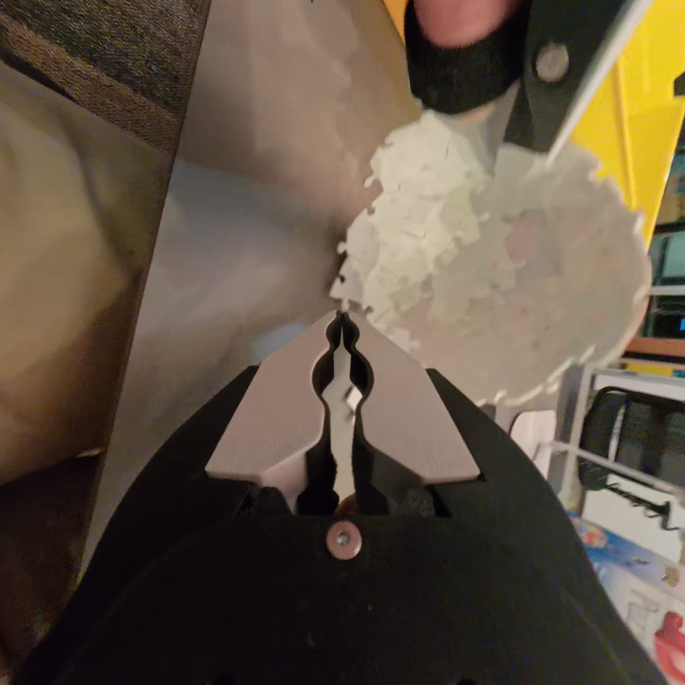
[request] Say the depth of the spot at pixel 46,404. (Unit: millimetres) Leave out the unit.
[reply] 123
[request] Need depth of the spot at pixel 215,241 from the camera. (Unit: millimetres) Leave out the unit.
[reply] 132
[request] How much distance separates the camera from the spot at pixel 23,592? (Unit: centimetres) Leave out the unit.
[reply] 13.7
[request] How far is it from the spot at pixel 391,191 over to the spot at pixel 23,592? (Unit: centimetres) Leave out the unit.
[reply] 26.9
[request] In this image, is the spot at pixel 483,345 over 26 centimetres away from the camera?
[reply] no
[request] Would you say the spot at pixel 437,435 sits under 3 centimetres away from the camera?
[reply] no
